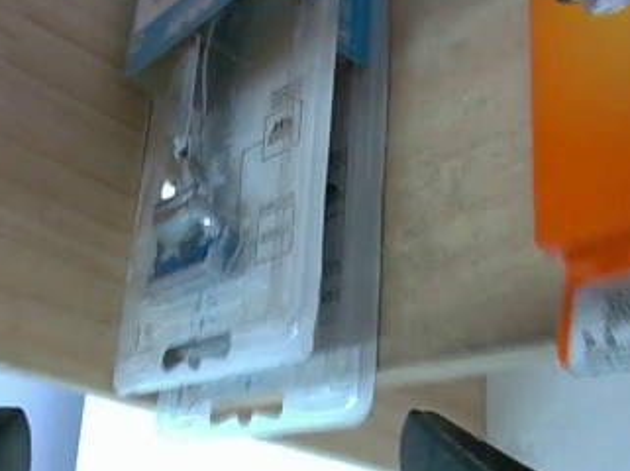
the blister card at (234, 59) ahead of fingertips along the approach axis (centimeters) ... 15.2
